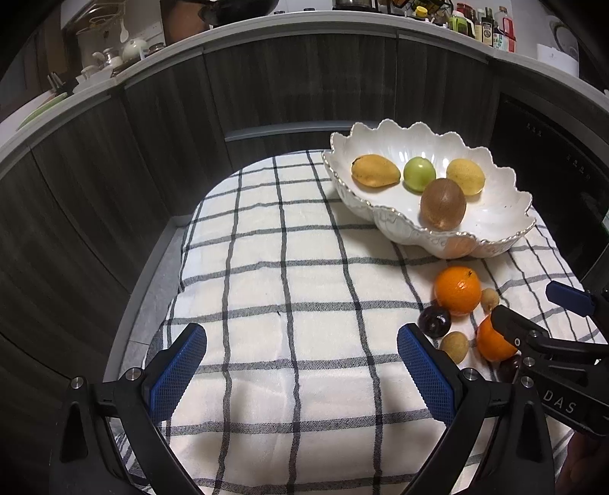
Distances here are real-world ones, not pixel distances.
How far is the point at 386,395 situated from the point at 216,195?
13.69 inches

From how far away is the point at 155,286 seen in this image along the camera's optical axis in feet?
2.81

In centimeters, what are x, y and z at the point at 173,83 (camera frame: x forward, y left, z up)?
(53.7, 43.3, 58.9)

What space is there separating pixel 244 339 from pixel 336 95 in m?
0.73

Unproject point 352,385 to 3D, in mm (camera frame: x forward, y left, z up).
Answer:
(156, -38, -97)

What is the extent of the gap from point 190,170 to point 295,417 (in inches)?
36.87

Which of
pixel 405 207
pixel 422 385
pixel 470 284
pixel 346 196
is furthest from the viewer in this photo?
pixel 405 207

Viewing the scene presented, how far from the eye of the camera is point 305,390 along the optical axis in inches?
6.17

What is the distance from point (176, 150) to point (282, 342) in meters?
0.88

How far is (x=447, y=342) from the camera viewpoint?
151mm

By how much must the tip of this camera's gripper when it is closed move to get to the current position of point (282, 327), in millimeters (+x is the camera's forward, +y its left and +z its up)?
(63, 16, -24)

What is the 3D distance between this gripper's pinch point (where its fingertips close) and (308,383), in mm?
67

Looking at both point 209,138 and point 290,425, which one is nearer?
point 290,425

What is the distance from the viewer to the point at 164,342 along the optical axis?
0.19m

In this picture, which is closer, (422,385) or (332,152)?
(422,385)

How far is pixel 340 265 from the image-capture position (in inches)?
9.19

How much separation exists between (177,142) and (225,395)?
88.5cm

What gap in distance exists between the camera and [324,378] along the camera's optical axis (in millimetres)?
162

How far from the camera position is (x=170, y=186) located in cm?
87.2

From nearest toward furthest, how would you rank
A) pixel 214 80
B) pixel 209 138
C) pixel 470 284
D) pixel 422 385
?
pixel 422 385, pixel 470 284, pixel 214 80, pixel 209 138

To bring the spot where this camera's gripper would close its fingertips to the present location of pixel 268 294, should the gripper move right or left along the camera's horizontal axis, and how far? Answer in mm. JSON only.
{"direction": "left", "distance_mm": 31}

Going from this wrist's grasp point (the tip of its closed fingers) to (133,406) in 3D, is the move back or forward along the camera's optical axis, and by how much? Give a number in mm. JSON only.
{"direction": "back", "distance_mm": 85}

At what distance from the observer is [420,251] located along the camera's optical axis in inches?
9.26

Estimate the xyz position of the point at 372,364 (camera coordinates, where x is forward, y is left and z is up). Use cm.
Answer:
(16.5, -5.5, -8.4)

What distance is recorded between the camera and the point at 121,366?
604 mm

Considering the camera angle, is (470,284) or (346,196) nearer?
(470,284)

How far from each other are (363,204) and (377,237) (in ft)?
0.20
